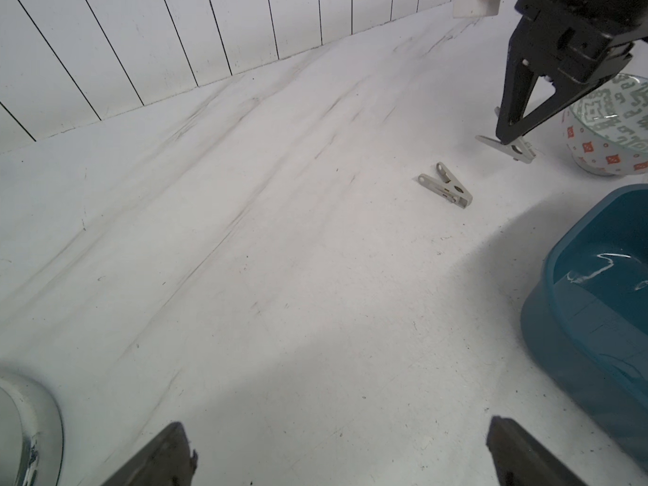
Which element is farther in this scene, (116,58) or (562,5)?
(116,58)

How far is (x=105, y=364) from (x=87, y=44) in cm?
34.5

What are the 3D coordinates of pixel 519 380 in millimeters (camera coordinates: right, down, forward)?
(141, 93, 222)

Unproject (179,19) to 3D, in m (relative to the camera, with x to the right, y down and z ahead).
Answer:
(-0.178, -0.259, 0.405)

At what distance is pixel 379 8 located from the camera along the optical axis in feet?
1.733

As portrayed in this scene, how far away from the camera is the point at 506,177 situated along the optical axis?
0.325 meters

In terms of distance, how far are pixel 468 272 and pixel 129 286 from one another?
0.954ft

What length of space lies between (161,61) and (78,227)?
0.773 ft

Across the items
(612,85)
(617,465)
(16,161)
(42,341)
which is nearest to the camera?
(617,465)

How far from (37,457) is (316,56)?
492mm

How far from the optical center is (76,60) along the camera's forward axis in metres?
0.380

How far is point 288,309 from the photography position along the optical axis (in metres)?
0.257

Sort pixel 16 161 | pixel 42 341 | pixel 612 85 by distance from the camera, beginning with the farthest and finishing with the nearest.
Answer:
pixel 16 161 > pixel 612 85 > pixel 42 341

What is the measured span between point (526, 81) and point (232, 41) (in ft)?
1.247

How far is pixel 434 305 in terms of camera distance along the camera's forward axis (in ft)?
0.833

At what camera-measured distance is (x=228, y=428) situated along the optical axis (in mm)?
213

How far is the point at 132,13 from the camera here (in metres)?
0.380

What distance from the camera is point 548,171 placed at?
327 mm

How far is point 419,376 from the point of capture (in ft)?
0.742

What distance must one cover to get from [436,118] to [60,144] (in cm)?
44.4

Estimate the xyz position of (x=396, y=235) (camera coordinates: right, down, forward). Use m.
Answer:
(0.067, -0.006, 0.291)

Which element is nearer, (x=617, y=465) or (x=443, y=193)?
(x=617, y=465)

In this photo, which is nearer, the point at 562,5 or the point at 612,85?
the point at 562,5
